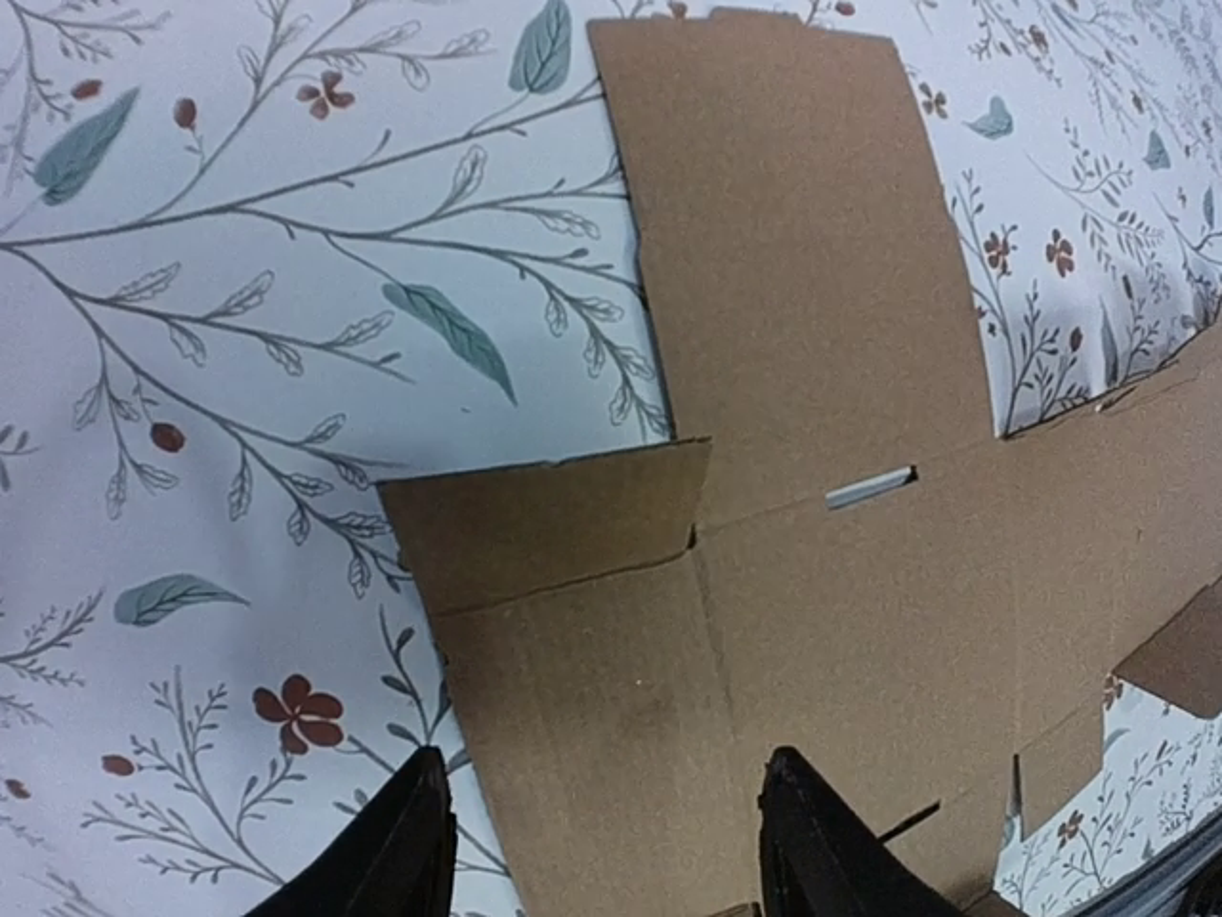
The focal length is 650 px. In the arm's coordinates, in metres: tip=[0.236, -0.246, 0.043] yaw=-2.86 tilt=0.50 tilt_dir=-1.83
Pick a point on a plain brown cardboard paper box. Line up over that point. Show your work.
Plain brown cardboard paper box: at (655, 616)
Spot straight below the gripper: (554, 692)
Offset right in the image ≈ 0.022 m
Offset up in the image ≈ 0.015 m
Image right, in the arm's axes = (cos(yaw), sin(yaw)) = (cos(-2.86), sin(-2.86)) = (-0.961, -0.278)
Image up, in the arm's axes = (-sin(yaw), cos(yaw)) = (0.278, -0.961)
Move = offset right × image right + offset up × image up = 0.022 × (-0.961, -0.278) + 0.015 × (0.278, -0.961) = (-0.017, -0.021) m
Target = tip + move = (0.236, -0.246) + (-0.017, -0.021) = (0.219, -0.267) m
Distance to move = √((-0.017)² + (-0.021)²) = 0.027 m
Lined up before moving (within 0.02 m)? 0.027 ≥ 0.02, so no
